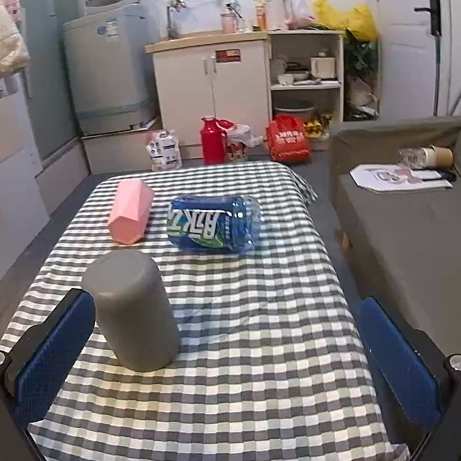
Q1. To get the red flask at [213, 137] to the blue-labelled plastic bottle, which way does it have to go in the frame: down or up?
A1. Down

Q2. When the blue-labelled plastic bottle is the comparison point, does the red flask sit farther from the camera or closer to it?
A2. Farther

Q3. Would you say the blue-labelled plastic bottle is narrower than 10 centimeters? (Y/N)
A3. Y

